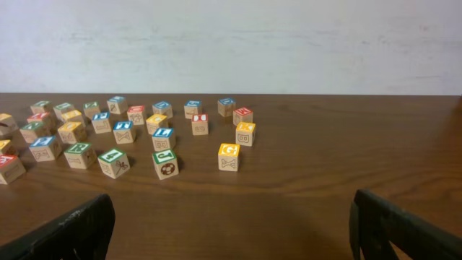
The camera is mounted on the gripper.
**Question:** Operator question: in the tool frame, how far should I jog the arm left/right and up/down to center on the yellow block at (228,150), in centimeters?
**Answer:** 0.2 to the left, then 10.6 down

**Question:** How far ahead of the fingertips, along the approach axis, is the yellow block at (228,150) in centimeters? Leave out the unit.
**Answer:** 23.8

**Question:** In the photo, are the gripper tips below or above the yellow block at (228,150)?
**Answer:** below

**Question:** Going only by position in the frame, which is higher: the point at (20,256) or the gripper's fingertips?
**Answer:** the gripper's fingertips

